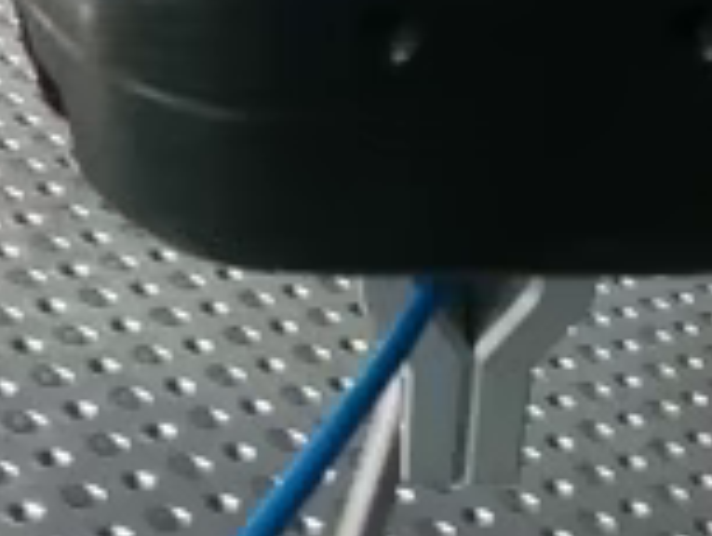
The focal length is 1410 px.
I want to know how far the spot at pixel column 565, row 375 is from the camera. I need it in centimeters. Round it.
Close to 40 centimeters.
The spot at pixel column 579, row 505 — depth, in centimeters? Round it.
I'd estimate 35 centimeters.
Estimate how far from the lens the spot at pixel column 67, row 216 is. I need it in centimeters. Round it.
Depth: 42 centimeters.
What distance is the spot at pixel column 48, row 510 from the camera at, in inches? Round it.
Approximately 12 inches.
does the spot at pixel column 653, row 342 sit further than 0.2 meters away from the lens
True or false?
true
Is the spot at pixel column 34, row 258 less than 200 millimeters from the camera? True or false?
false
